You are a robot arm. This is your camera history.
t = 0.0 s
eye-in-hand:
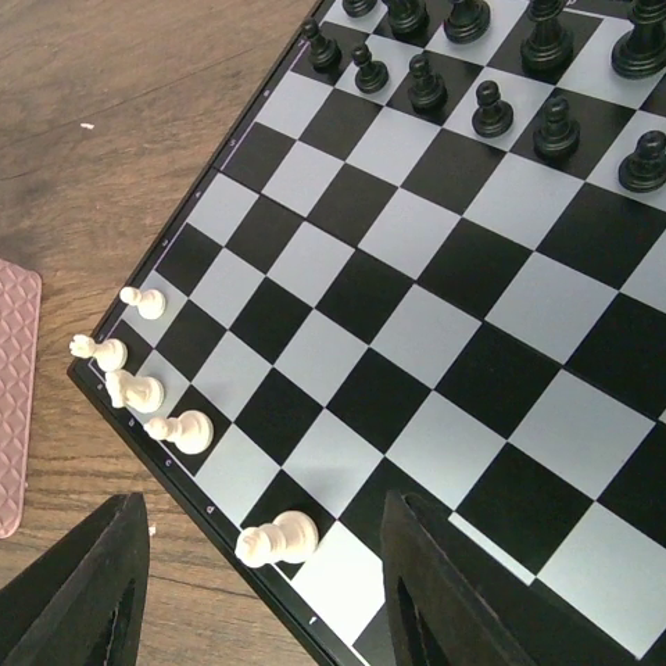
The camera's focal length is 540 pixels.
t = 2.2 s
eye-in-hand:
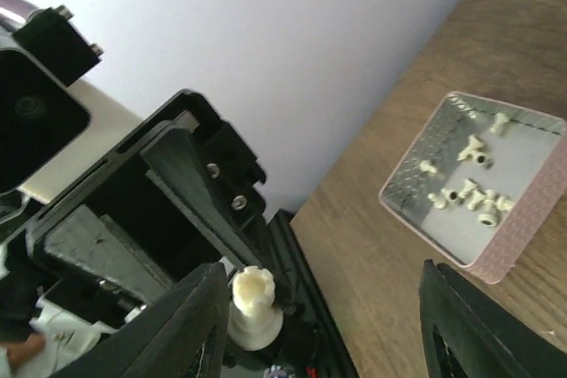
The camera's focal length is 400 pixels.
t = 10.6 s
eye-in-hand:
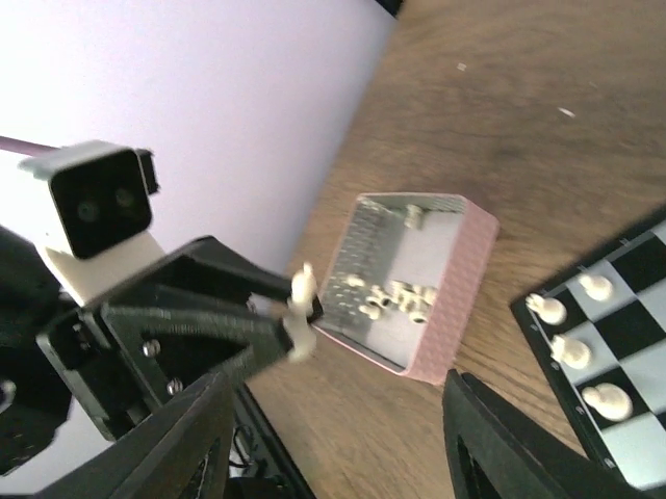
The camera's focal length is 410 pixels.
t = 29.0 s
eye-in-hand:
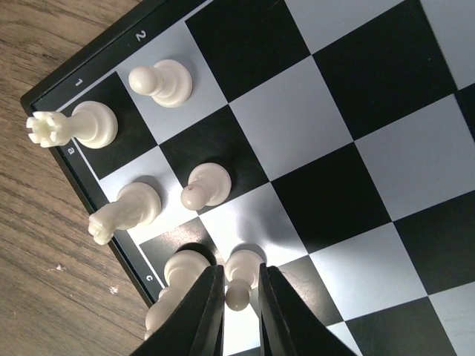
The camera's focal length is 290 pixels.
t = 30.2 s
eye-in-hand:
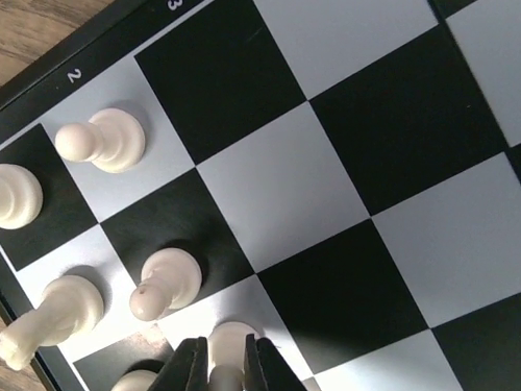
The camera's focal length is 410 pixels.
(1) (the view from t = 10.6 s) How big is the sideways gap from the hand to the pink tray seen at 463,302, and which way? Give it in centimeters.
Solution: Roughly 11.5 centimetres right.
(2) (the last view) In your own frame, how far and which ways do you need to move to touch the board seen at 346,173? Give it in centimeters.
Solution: Looks like 2.8 centimetres right, 3.9 centimetres up and 2.0 centimetres forward.
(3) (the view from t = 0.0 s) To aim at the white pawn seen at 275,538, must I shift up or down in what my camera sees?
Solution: I'd say down.
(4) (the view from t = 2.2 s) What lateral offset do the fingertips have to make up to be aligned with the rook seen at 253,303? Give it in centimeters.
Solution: That's 1.9 centimetres left.
